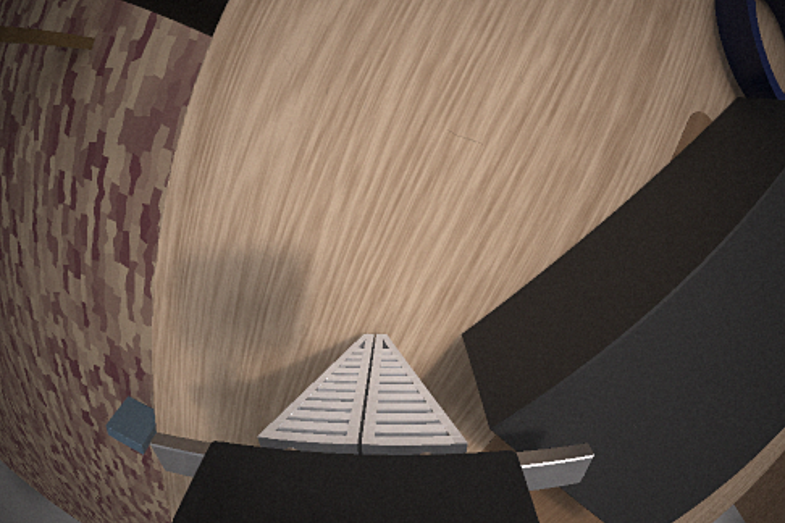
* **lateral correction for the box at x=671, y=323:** right
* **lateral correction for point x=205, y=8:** left
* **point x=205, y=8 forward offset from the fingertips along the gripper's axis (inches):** 8.2
